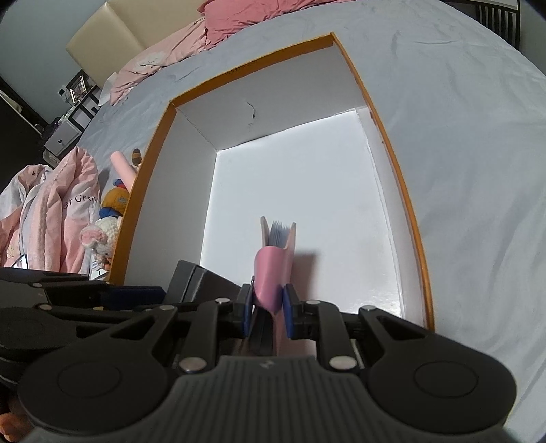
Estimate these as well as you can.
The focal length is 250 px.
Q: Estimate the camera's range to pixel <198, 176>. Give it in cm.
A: It's about 31.7 cm away.
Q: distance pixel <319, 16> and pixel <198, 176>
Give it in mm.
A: ~683 mm
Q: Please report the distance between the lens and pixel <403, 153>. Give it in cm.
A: I'd estimate 24.7 cm.
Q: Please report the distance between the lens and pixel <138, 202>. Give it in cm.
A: About 22.3 cm from the camera.
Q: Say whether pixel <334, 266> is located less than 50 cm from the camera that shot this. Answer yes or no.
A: yes
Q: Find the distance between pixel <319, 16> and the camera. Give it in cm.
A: About 56.4 cm from the camera.
